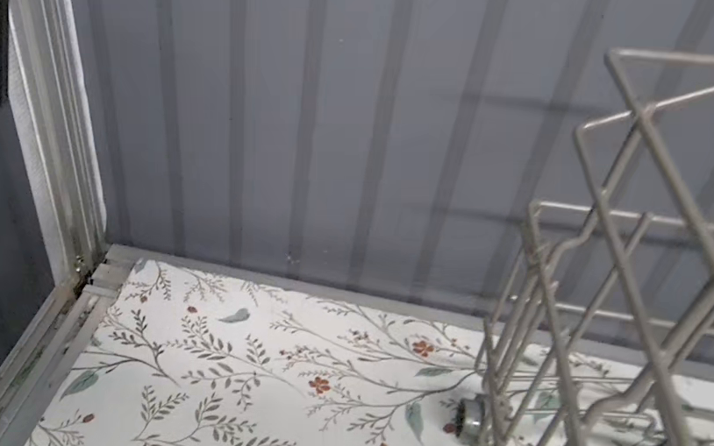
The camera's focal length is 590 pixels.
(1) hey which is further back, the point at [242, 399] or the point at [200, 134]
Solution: The point at [200, 134] is the more distant one.
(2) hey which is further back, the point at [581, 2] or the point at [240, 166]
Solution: The point at [240, 166] is the more distant one.
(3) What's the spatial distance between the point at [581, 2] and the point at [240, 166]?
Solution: Close to 10.2 in.
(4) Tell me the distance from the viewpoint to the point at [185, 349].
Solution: 17.5 in from the camera.
